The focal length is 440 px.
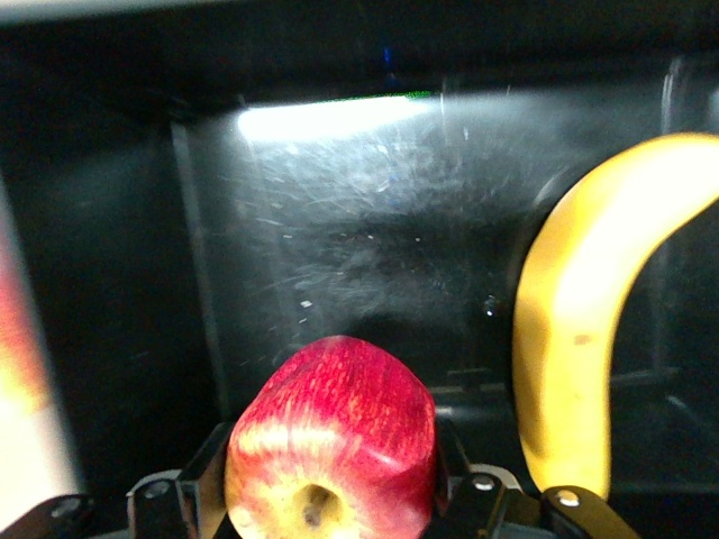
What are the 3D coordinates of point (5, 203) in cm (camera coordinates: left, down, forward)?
(10.5, -2.1, 12.6)

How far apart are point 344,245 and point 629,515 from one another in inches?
8.02

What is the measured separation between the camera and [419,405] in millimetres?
133

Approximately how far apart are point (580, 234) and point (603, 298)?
28 millimetres

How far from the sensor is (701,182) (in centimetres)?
16.8

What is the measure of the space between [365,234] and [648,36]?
0.138m

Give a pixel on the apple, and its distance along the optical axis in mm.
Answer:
(333,440), 113 mm

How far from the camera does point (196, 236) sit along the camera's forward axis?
0.222m

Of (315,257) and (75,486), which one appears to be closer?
(75,486)

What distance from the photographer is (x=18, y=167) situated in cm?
13.0

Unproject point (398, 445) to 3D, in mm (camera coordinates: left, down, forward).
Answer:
(-9, 45, 115)

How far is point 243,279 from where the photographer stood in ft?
0.745

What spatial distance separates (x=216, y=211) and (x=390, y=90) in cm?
10.3

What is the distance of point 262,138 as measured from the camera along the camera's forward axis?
0.208 m

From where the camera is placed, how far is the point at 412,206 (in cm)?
21.1

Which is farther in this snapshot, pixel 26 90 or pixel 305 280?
pixel 305 280

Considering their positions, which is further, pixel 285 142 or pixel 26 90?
pixel 285 142

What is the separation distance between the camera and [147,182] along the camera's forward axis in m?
0.189
